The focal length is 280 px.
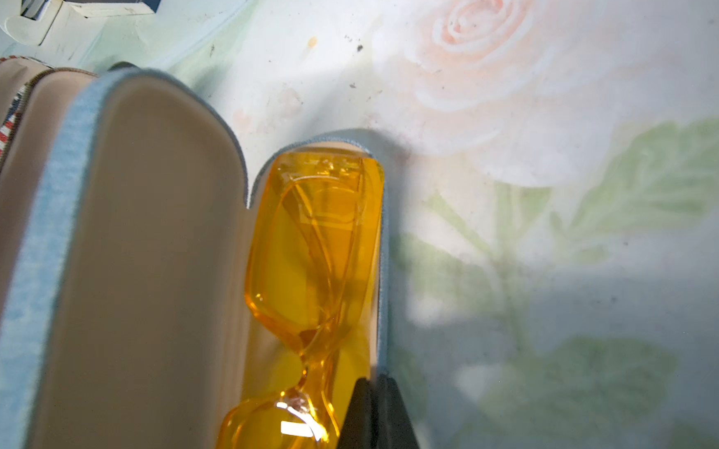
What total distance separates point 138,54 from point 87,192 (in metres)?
0.24

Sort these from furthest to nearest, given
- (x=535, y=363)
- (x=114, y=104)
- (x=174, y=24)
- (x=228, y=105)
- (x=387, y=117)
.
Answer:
1. (x=174, y=24)
2. (x=228, y=105)
3. (x=387, y=117)
4. (x=535, y=363)
5. (x=114, y=104)

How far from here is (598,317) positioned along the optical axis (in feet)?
0.28

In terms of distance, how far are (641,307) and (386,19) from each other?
0.510 ft

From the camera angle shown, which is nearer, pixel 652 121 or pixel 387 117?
pixel 652 121

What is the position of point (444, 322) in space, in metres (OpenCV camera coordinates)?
(0.033, 0.035, 0.105)

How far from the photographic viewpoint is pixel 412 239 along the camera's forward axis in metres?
0.12

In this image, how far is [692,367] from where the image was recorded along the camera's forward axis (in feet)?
0.25

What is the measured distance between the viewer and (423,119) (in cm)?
12.4

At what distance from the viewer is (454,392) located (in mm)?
99

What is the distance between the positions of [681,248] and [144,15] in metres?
0.37

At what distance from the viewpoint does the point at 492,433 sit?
0.09 metres

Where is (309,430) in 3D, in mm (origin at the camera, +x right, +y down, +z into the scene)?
(-17, 66, 95)

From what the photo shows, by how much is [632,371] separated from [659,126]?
0.07 metres

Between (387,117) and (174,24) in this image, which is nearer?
(387,117)

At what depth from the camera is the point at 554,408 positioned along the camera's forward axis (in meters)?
0.09

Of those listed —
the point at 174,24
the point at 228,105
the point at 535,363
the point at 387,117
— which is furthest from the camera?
the point at 174,24

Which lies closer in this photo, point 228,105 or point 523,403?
point 523,403

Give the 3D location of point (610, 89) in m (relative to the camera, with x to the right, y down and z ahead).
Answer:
(0.091, -0.046, 0.097)

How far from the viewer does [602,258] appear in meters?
0.09

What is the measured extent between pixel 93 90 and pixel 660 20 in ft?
0.58

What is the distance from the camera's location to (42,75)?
6.61 inches

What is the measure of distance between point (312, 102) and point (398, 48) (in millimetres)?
51
